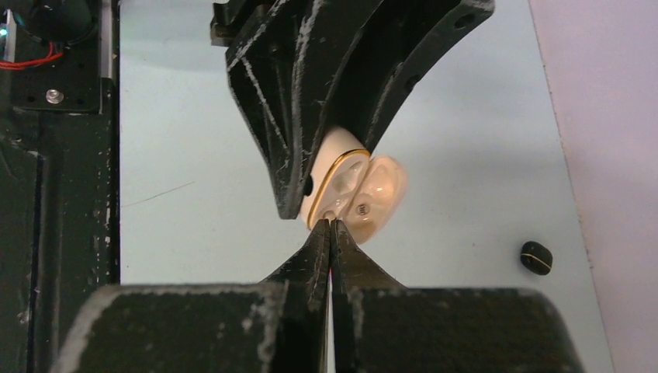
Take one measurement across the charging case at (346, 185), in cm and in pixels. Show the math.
Real span ≈ 4.3 cm
Opposite edges: (310, 172), (396, 205)
Apparent span = √((396 − 310)² + (205 − 172)²) = 92 px
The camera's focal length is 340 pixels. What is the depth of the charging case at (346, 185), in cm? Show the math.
Depth = focal length × real span ÷ apparent span = 340 × 4.3 ÷ 92 = 15.9 cm
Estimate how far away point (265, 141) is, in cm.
17.2
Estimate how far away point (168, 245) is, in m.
0.35
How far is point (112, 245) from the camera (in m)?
0.34
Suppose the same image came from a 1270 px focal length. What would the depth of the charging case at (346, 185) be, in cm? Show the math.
Depth = focal length × real span ÷ apparent span = 1270 × 4.3 ÷ 92 = 59.4 cm
